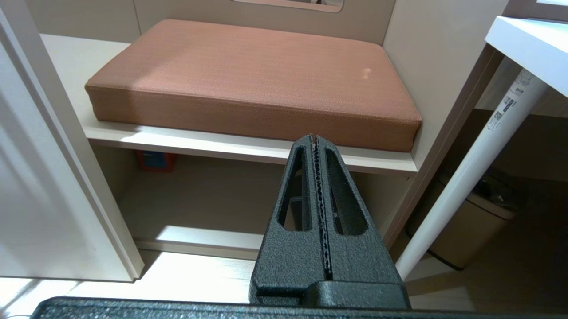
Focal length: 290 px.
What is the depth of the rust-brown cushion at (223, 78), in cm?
62.0
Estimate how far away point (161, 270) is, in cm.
80.5
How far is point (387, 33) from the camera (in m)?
0.855
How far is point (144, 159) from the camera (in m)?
0.939
